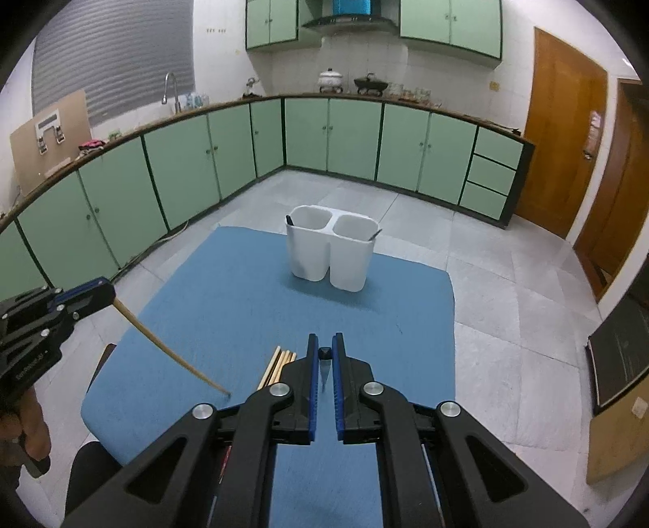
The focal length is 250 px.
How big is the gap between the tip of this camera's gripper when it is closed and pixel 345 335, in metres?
0.266

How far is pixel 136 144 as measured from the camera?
3.080ft

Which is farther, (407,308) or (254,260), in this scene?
(254,260)

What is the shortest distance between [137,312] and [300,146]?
1917 millimetres

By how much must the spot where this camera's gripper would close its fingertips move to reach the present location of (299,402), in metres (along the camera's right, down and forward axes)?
(-0.010, 0.005, -0.054)

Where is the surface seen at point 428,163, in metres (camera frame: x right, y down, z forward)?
(0.798, -0.874, 1.666)

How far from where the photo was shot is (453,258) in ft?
4.408

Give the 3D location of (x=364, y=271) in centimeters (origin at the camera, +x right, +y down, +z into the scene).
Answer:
(6.7, -0.7, 42.1)

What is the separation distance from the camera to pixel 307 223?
44.0cm

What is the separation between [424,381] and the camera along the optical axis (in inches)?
12.77

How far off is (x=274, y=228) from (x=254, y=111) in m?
1.066

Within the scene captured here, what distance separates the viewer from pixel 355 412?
70 millimetres

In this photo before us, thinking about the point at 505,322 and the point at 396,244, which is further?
the point at 396,244

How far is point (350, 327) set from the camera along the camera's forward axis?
1.301 feet

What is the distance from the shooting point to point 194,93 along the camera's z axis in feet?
4.916

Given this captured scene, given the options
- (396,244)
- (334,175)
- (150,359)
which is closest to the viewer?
(150,359)

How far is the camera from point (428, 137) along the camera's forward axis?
5.038 feet

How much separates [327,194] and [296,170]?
636mm

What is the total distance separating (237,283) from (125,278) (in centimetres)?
124.8

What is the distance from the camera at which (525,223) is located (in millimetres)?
1783

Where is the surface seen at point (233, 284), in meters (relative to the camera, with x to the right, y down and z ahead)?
(-0.178, 0.015, 0.462)

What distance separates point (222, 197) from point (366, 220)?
164.7 cm

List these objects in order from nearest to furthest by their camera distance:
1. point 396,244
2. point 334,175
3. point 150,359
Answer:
point 150,359
point 396,244
point 334,175

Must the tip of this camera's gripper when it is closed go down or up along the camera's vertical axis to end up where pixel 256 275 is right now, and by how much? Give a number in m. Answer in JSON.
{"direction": "up", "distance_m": 0.039}

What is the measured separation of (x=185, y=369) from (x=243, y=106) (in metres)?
1.915

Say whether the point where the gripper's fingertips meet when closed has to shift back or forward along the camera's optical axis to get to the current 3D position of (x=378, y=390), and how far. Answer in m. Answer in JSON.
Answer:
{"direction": "back", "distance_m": 0.054}

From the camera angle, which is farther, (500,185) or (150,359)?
(500,185)
